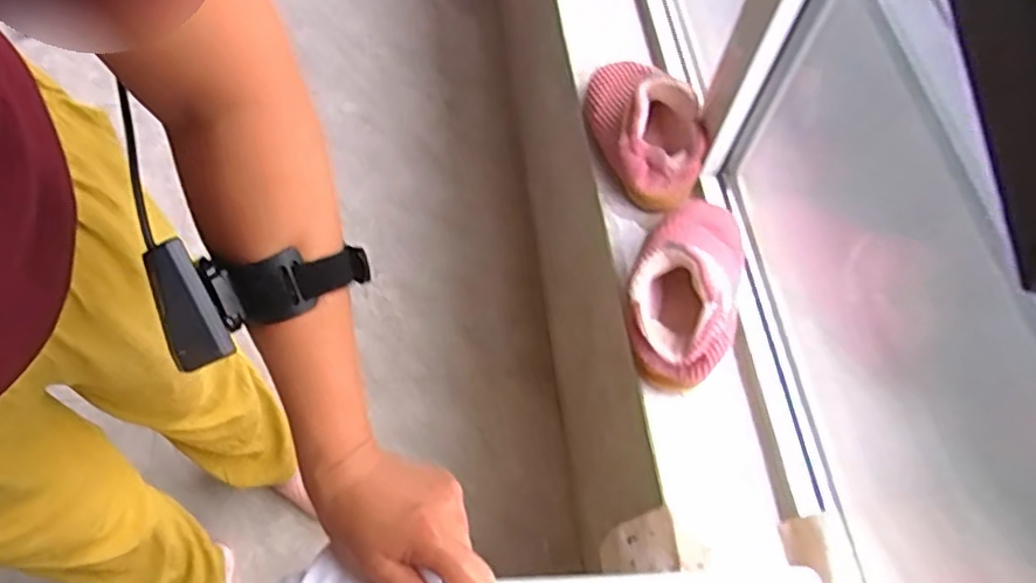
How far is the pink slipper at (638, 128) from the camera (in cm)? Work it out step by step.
Opposite edges: (646, 65), (646, 212)
Actual size parallel to the image plane ≈ 19.7 cm
Size in the image = 212 - 65 = 147 px
Focal length ≈ 680 px
Depth = focal length * actual size / size in the image = 680 * 19.7 / 147 = 91.1 cm
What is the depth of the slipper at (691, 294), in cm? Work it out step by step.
Opposite edges: (693, 198), (672, 391)
Actual size parallel to the image plane ≈ 22.6 cm
Size in the image = sqrt((693 - 672)^2 + (391 - 198)^2) = 194 px
Depth = focal length * actual size / size in the image = 680 * 22.6 / 194 = 79.2 cm
